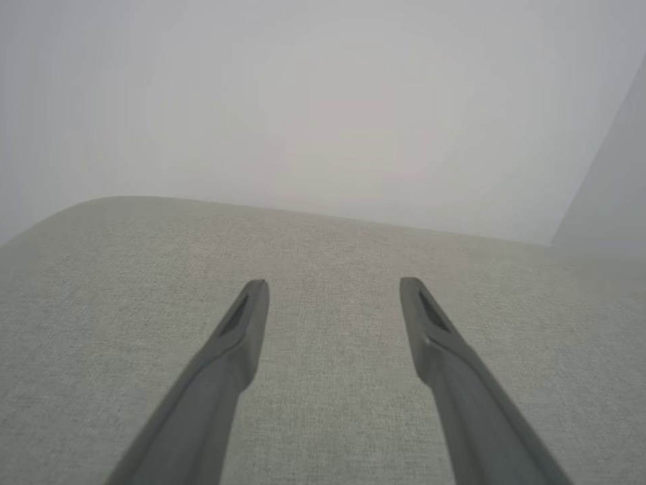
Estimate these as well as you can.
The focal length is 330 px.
- Please compare the spot at pixel (330, 173) and the spot at pixel (491, 328) and say which is nearer to the camera.
- The spot at pixel (491, 328).
- Going by depth from the camera, is the spot at pixel (506, 266) the nearer one relative to the spot at pixel (487, 239)?
- Yes.
- What's nearer the camera in this picture, the spot at pixel (628, 299) or the spot at pixel (95, 93)?
- The spot at pixel (628, 299).
- Find the distance between the spot at pixel (599, 149) and the camera. Use inches.
- 24.4 in.
- Distance between the spot at pixel (330, 173) and the spot at pixel (487, 239) please
Use inches.
- 12.9 in.
